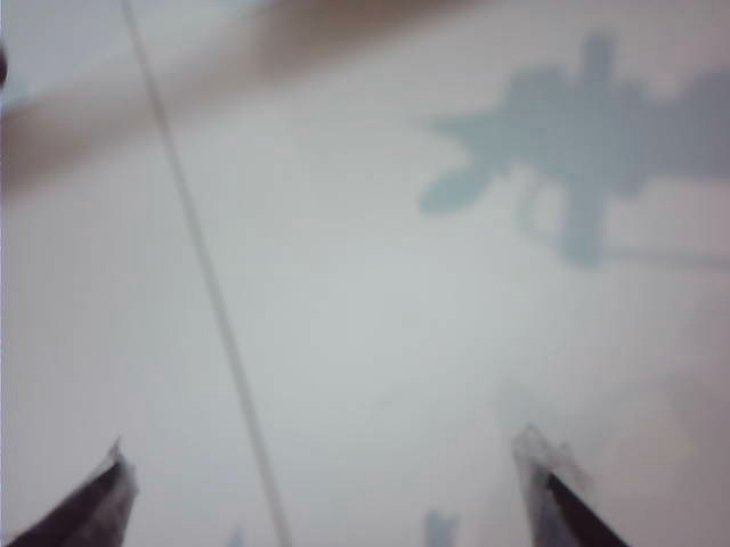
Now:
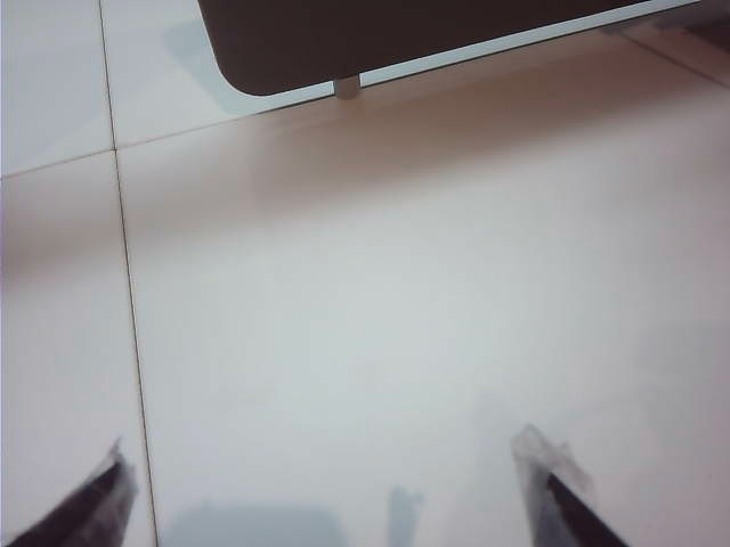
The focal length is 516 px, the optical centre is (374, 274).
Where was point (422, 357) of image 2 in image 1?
[411, 162]
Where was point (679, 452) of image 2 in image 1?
[621, 190]
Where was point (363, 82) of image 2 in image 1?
out of view
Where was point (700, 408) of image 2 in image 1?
[640, 160]
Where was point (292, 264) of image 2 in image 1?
[298, 118]
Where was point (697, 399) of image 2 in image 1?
[637, 154]
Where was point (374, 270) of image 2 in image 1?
[367, 111]
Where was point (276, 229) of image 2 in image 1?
[282, 96]
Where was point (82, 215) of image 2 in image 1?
[122, 111]
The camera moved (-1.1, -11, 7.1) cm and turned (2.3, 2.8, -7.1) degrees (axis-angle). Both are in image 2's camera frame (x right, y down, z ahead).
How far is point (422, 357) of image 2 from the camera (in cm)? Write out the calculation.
Match in image 1: (411, 162)
Lens distortion: small
Corrected for the turn = (411, 162) rotated by (-2.3, -2.8, 7.1) degrees = (398, 188)
Shift in y = 188 - 357 = -169 px
Pixels from centre = 188 - 274 = -86 px
Depth = (focal length * move down - pixels from centre * move ahead) / shift = (516 * (-11) - (-86) * 7.1) / (-169) = (-5676 - (-610.6)) / (-169) = -5065.4 / (-169) = 30.0 cm
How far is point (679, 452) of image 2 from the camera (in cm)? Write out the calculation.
Match in image 1: (621, 190)
Lens distortion: small
Corrected for the turn = (621, 190) rotated by (-2.3, -2.8, 7.1) degrees = (597, 241)
Shift in y = 241 - 452 = -211 px
Pixels from centre = 241 - 274 = -33 px
Depth = (focal length * move down - pixels from centre * move ahead) / shift = (516 * (-11) - (-33) * 7.1) / (-211) = (-5676 - (-234.3)) / (-211) = -5441.7 / (-211) = 25.8 cm
